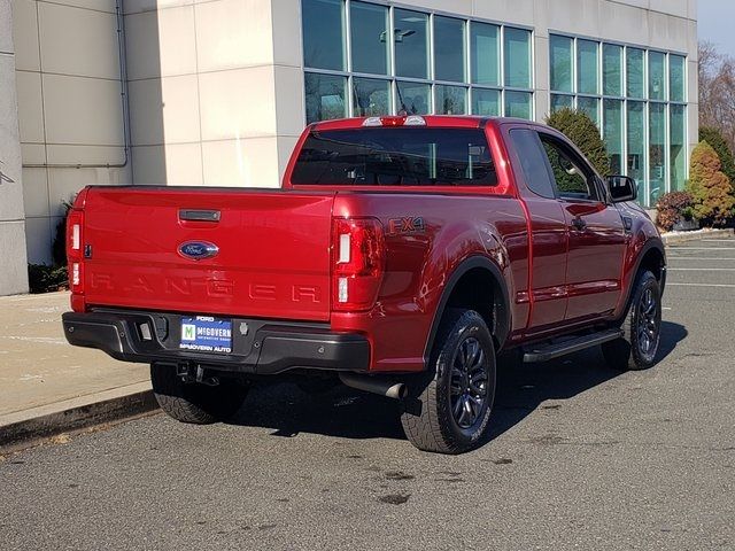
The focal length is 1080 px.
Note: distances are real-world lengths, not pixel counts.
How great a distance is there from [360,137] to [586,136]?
16.3 meters

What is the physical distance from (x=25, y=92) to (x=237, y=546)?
13.8m

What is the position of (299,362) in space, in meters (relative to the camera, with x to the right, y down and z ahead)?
(-0.35, 0.44, 5.54)

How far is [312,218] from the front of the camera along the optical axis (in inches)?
216

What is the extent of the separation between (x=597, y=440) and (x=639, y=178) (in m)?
22.9

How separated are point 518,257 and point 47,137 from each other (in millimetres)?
12220

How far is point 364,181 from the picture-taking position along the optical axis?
752 cm

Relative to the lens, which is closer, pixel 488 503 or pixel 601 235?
pixel 488 503

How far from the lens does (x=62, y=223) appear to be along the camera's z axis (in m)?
17.2

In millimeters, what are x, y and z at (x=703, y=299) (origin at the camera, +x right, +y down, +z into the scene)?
(4291, 301, 13852)

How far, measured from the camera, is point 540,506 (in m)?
5.23

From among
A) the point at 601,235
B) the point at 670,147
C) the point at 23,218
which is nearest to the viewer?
the point at 601,235

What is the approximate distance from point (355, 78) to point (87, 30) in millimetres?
4605

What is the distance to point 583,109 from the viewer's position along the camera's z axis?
26.0 meters

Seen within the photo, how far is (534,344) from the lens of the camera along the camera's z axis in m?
7.46

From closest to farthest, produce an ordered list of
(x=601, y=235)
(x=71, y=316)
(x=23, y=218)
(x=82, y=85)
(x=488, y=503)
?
1. (x=488, y=503)
2. (x=71, y=316)
3. (x=601, y=235)
4. (x=23, y=218)
5. (x=82, y=85)

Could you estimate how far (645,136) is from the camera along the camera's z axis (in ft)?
94.3

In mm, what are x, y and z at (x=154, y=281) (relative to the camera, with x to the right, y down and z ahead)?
(-1174, 35, 5977)

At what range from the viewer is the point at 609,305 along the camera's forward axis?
329 inches

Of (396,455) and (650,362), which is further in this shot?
(650,362)

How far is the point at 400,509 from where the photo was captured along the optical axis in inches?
206

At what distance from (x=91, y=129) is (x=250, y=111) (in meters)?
2.87
